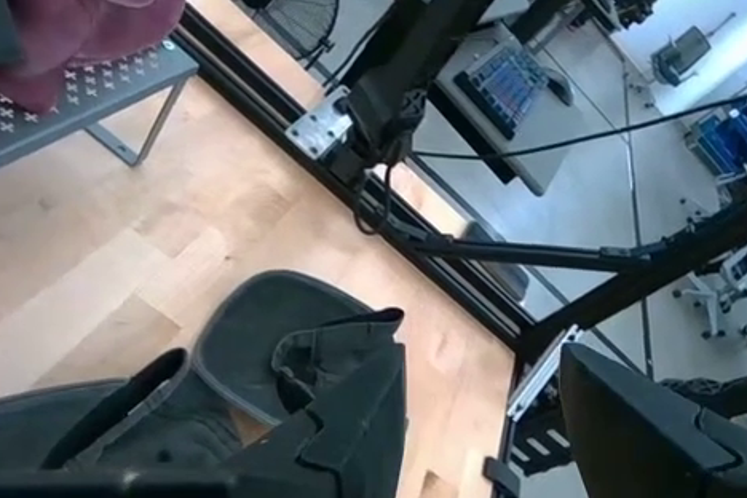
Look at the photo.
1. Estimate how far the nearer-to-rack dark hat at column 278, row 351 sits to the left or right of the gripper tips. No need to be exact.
Should be 0.16 m left.
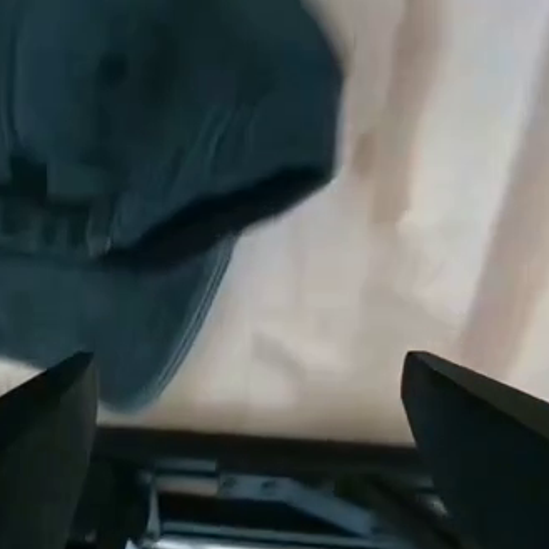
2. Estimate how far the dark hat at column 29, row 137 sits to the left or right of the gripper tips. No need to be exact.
Should be 0.08 m left.
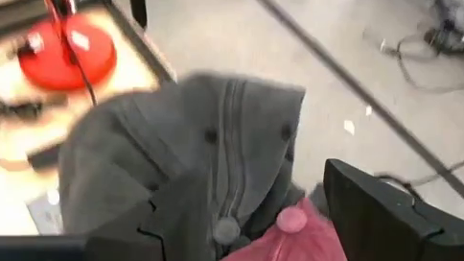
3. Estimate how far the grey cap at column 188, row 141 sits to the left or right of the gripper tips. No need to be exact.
Should be 0.04 m left.
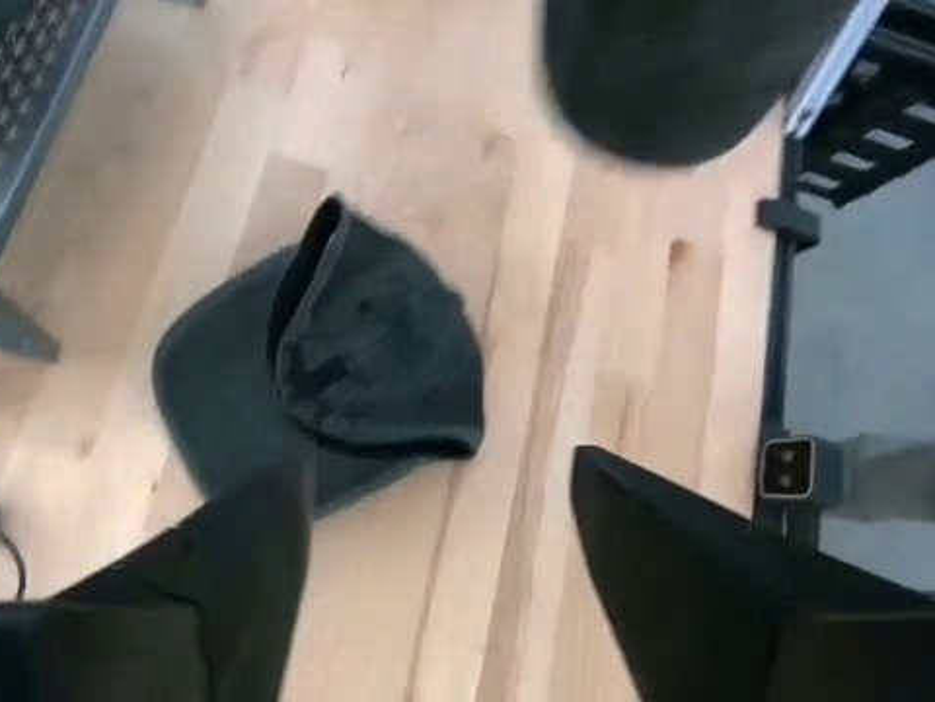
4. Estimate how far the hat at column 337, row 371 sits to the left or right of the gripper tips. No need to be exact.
Should be 0.04 m left.
